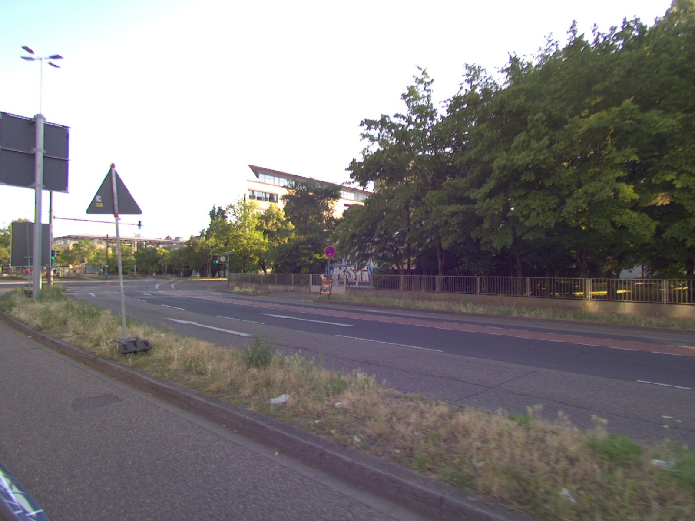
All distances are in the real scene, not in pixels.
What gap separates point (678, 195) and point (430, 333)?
426 inches

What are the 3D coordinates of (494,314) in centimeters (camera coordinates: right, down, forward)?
(541, 191, 1600)

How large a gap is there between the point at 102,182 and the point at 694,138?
1623 cm

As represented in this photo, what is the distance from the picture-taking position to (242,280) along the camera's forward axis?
3985 cm

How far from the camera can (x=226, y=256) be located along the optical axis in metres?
43.6

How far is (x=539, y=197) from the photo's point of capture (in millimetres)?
15066

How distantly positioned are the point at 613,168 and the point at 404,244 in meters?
11.5

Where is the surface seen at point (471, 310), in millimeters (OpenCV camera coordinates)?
(4808, 1871, 16783)

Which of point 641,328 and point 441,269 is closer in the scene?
point 641,328

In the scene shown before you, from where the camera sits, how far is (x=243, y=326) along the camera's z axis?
11932mm

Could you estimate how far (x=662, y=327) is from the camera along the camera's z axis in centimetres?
1224

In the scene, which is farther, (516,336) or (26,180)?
(26,180)

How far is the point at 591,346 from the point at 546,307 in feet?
31.2

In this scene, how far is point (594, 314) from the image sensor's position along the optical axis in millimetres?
14806

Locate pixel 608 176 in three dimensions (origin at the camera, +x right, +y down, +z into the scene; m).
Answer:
(8.07, -2.52, 13.45)

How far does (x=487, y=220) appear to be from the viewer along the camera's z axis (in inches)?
730

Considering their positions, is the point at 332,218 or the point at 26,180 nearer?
the point at 26,180

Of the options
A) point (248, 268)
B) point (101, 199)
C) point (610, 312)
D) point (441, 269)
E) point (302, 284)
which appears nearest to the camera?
point (101, 199)

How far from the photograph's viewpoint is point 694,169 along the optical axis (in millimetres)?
15694

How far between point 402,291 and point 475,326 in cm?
1147

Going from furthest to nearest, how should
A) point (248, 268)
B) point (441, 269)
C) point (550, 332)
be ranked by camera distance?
1. point (248, 268)
2. point (441, 269)
3. point (550, 332)

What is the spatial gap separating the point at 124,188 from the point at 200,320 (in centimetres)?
714

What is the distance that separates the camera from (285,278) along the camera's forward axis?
34.1 m
